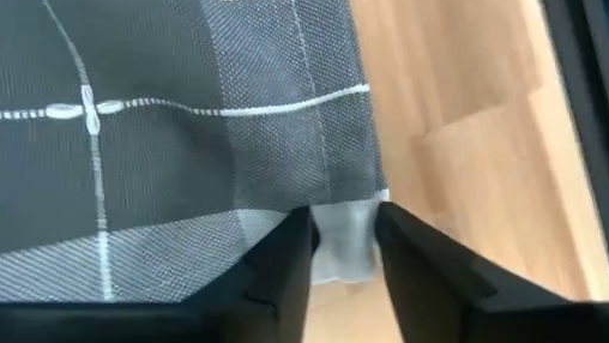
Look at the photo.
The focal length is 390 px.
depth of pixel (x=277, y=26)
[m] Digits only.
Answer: 0.107
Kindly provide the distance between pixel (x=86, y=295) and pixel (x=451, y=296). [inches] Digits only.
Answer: 3.5
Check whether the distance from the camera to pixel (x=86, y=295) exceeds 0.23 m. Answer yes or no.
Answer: no
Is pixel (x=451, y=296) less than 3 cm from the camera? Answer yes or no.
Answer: no
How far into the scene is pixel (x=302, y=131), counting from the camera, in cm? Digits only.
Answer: 10.9
